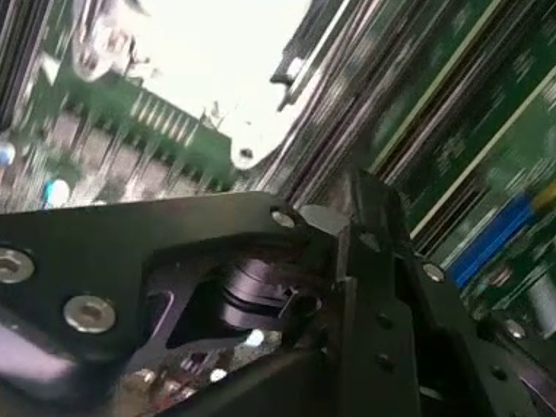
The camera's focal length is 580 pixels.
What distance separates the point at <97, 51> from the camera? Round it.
Maybe 18 cm.

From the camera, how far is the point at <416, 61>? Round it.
17 cm or so.

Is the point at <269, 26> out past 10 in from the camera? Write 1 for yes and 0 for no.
0

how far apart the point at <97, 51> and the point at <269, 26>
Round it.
About 5 cm.

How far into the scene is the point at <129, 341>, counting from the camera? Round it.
The point at <129, 341> sits about 7 cm away.

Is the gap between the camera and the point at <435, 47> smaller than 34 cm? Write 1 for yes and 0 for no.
1

